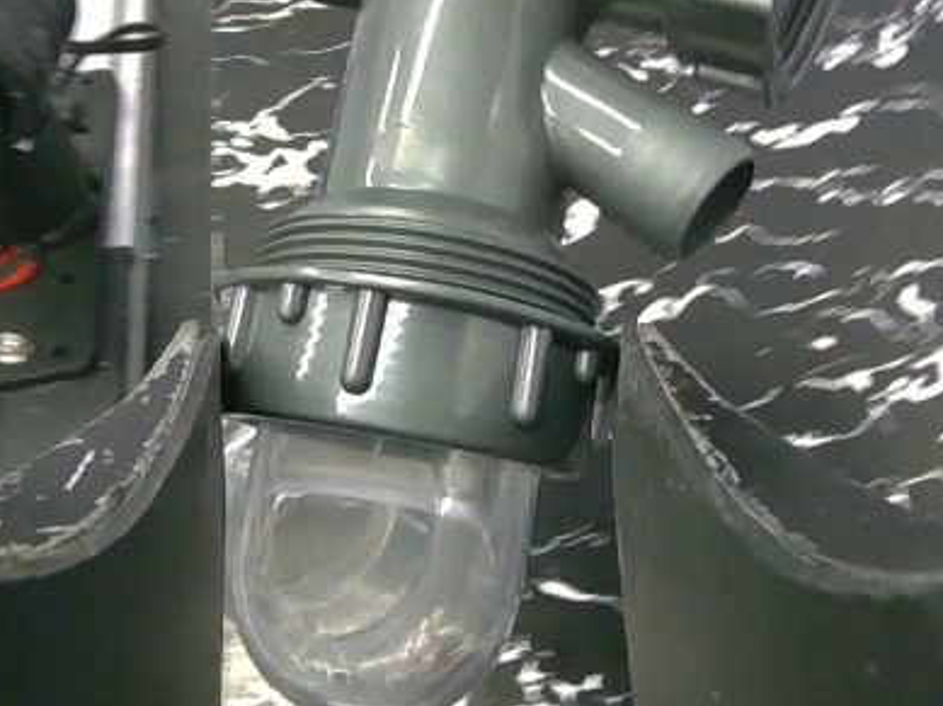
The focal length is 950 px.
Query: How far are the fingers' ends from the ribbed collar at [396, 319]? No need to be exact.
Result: 2 cm
